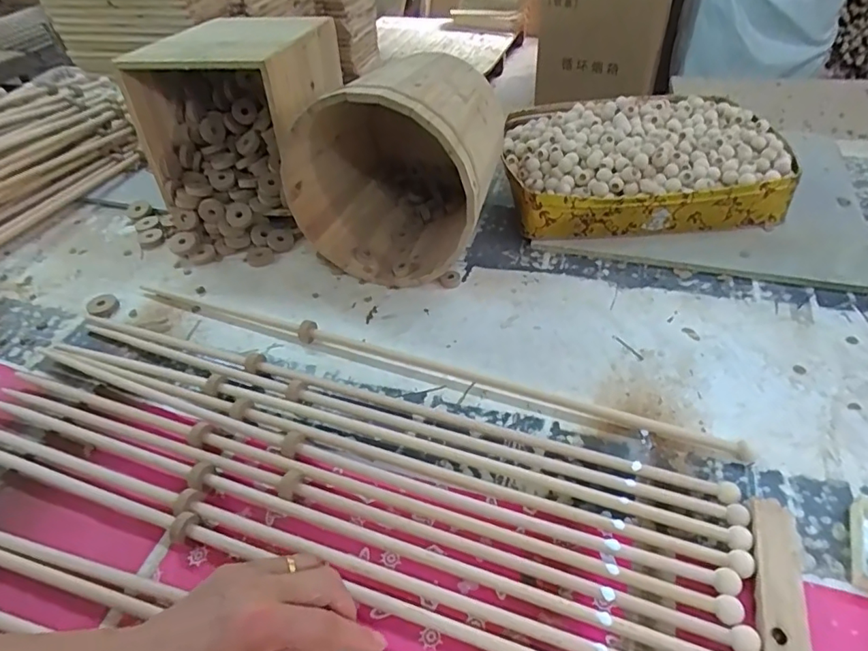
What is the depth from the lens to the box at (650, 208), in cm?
75.8
